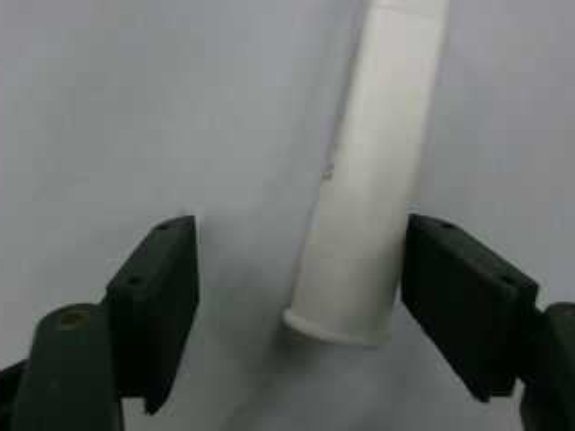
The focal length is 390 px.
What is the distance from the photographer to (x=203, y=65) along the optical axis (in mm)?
107

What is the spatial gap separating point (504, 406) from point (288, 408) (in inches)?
2.26

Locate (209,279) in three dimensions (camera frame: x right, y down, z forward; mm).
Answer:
(-22, 18, 108)

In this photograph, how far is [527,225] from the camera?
0.369 ft

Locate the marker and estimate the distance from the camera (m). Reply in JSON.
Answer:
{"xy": [365, 207], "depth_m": 0.089}

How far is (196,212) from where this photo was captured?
10.8 centimetres

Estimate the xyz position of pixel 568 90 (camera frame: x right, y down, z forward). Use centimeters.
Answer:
(7.9, -3.5, 11.3)

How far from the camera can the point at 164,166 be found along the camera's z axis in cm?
10.7

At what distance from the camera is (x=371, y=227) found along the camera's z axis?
0.291 ft

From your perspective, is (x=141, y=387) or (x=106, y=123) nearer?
(x=141, y=387)

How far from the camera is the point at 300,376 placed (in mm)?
110

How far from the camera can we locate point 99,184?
10.6 cm

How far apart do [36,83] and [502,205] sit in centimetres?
13.5

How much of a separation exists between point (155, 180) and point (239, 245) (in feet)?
0.10

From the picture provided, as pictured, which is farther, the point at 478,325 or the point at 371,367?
the point at 371,367

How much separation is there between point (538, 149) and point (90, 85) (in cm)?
12.7

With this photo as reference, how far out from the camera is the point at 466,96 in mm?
111

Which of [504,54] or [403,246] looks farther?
[504,54]
